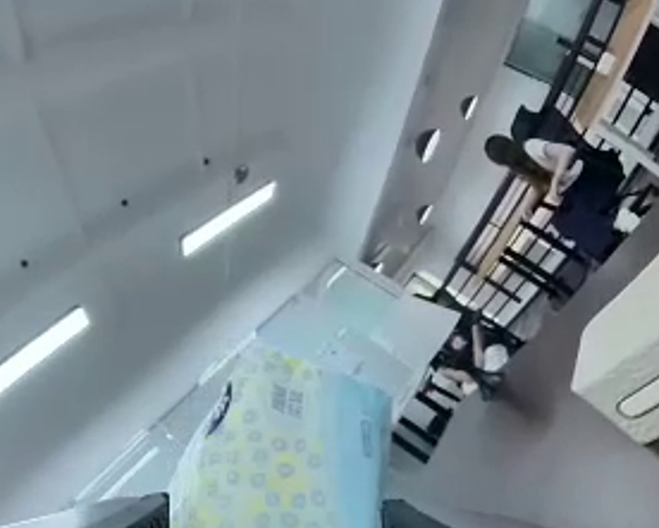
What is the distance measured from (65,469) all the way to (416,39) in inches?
213.89

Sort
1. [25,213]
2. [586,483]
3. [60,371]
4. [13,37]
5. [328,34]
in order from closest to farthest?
1. [586,483]
2. [13,37]
3. [25,213]
4. [60,371]
5. [328,34]

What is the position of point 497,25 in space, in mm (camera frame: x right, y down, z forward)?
(3407, -4759, 6569)

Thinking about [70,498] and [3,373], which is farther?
[70,498]

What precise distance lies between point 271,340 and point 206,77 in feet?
9.013

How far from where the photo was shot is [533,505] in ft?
1.375

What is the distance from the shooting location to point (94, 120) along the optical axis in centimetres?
240.7

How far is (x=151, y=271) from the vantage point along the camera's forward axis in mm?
3632

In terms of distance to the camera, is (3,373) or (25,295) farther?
(25,295)

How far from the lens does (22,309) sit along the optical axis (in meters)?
2.382

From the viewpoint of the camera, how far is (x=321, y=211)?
4.939 metres

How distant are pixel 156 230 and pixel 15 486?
3.078 m

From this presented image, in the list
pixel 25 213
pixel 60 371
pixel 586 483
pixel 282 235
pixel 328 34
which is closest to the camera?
pixel 586 483

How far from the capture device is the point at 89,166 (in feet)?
8.343

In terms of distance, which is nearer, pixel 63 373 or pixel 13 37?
pixel 13 37

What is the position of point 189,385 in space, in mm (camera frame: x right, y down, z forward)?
(-1423, 1238, 3371)

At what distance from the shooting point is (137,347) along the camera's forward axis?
3614 mm

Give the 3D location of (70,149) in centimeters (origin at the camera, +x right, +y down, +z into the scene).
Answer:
(-192.4, -95.3, 232.6)

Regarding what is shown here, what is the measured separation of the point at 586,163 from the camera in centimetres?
211.9

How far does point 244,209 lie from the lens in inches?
128.42

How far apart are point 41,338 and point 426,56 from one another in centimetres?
396.0

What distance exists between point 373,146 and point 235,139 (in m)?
1.537

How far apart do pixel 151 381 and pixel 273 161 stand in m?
3.021
